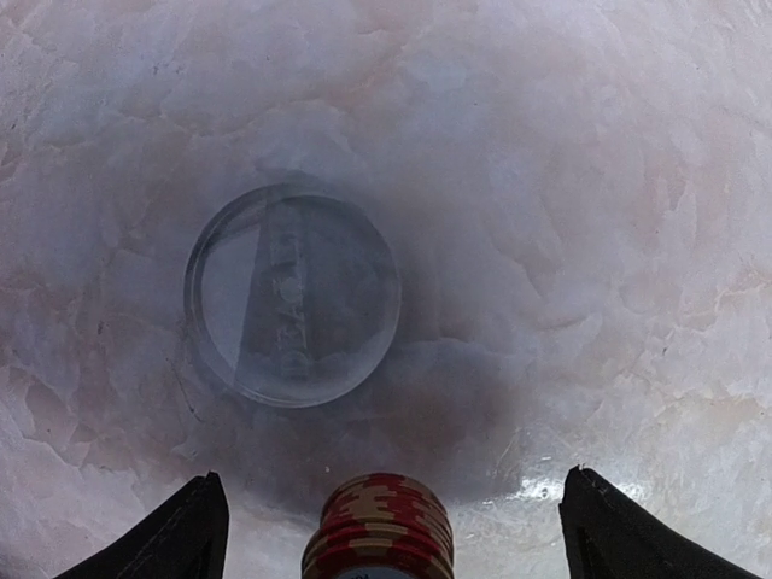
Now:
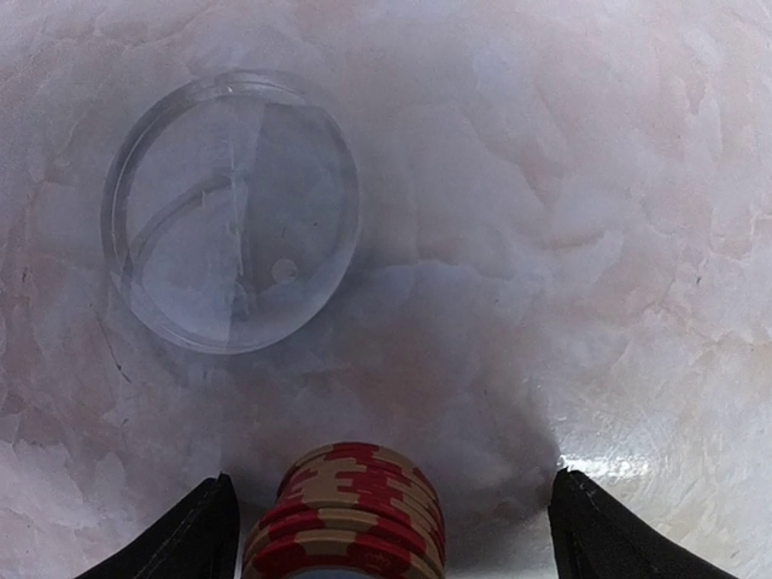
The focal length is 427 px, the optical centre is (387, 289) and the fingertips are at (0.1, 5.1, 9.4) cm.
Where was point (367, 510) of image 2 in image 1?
[399, 524]
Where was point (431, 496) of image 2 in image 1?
[444, 515]
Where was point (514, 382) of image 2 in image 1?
[509, 431]
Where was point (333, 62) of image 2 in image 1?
[377, 172]
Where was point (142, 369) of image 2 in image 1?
[213, 413]
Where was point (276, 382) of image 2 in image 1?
[326, 428]
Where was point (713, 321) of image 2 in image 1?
[676, 382]
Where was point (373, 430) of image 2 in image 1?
[400, 464]
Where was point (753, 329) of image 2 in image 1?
[713, 387]
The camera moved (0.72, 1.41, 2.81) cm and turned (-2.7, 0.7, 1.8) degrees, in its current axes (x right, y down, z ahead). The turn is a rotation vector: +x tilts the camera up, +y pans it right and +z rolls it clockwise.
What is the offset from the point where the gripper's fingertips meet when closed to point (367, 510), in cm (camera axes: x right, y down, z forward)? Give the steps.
Same point in image 1: (399, 524)
Lens distortion: too large to triangulate
Depth ≈ 6.9 cm
Right of the camera ≈ -0.4 cm
Down from the camera ≈ 3.9 cm
From the fingertips = (right, down, depth) - fingertips = (-0.4, 3.9, 6.9) - (0.1, 5.1, 9.4) = (-0.5, -1.2, -2.5) cm
Between the fingers? no
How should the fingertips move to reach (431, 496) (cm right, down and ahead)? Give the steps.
Same point in image 1: (444, 515)
Lens distortion: too large to triangulate
Depth ≈ 8.8 cm
Right of the camera ≈ 1.0 cm
Down from the camera ≈ 4.7 cm
From the fingertips = (right, down, depth) - fingertips = (1.0, 4.7, 8.8) - (0.1, 5.1, 9.4) = (0.9, -0.4, -0.6) cm
Between the fingers? yes
